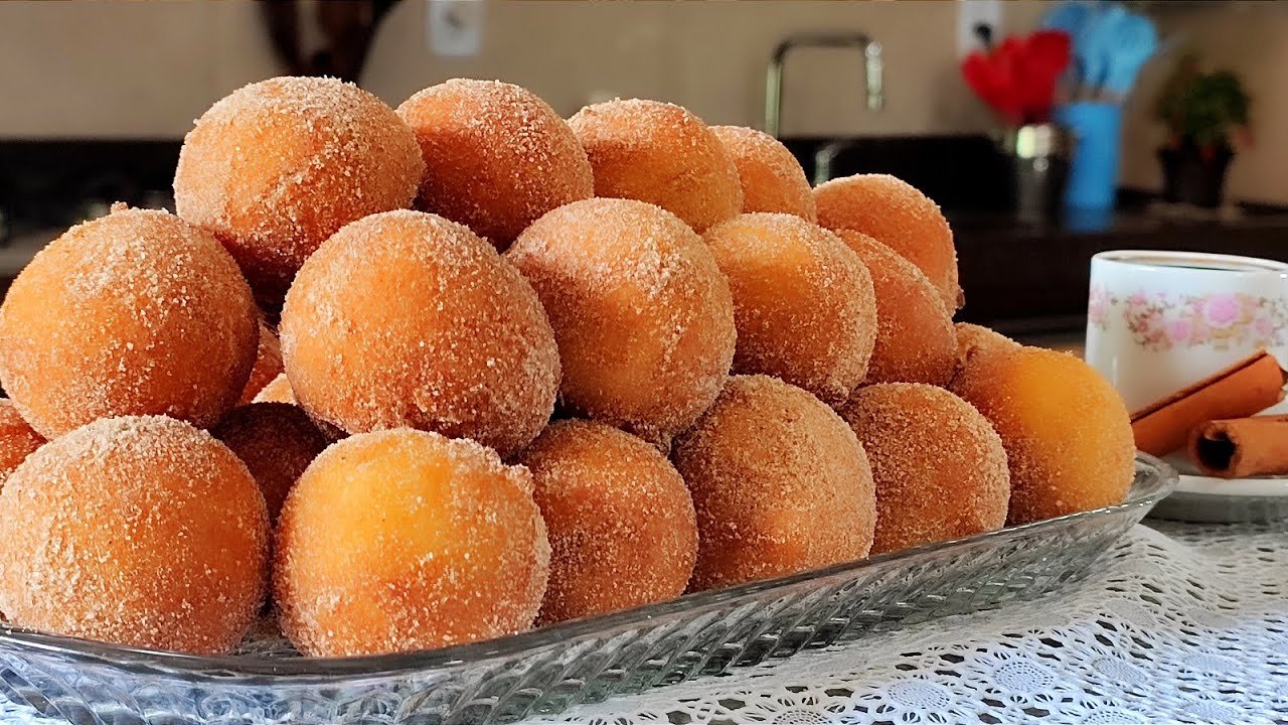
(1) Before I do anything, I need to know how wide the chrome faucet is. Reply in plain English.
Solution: In reality, the chrome faucet is 0.16m wide.
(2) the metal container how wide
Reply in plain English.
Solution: The metal container has a width of 0.08m.
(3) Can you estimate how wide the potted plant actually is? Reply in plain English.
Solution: A grasp on the potted plant requires a jaw opening of about 0.12m.
